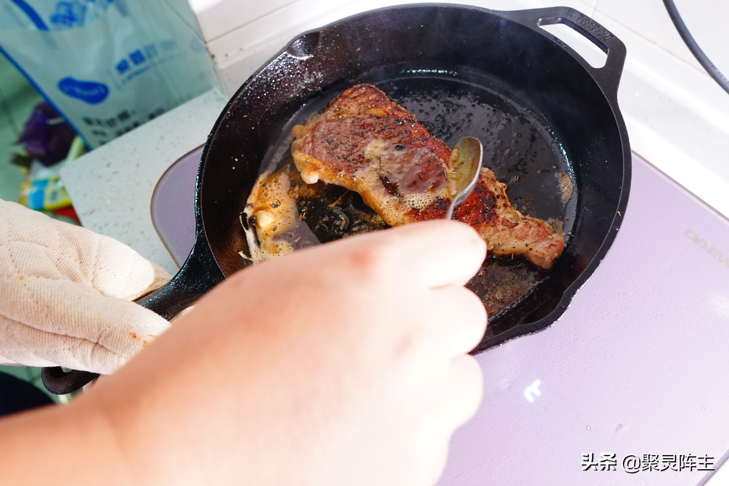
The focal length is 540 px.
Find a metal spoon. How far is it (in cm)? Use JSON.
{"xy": [463, 171], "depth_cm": 30.8}
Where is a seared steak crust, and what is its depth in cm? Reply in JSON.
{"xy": [409, 174], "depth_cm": 32.9}
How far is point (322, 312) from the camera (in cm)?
15.0
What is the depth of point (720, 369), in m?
0.285
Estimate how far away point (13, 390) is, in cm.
38.1
